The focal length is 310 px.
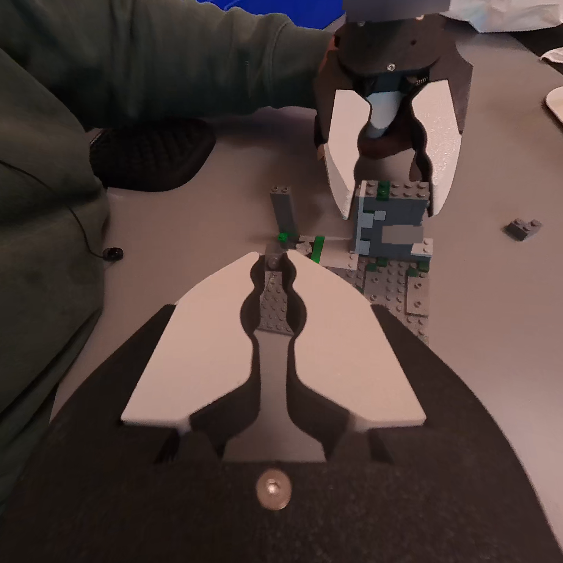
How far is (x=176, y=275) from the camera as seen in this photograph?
0.293 m

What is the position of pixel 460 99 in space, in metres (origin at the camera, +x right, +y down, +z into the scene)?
(0.121, -0.125, 0.208)

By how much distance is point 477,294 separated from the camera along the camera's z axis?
0.788 ft

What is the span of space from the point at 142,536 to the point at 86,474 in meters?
0.018

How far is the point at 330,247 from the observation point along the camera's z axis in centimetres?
27.2

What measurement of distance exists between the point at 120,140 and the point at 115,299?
23.9 cm

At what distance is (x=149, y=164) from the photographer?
35.8 centimetres

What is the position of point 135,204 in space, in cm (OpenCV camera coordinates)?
(-17.4, -9.2, 35.4)

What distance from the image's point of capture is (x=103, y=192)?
0.347 m

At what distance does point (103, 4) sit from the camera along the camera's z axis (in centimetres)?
28.7

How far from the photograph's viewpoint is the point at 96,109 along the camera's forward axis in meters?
0.350

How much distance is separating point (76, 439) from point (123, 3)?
407 millimetres

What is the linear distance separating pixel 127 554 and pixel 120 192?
0.403 meters

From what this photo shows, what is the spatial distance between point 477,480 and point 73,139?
0.382 metres

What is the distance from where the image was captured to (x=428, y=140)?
0.209 meters

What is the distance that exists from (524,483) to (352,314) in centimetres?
5.0

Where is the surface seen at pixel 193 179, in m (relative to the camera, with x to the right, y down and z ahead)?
(-0.108, -0.125, 0.362)

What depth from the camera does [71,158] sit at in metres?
0.282
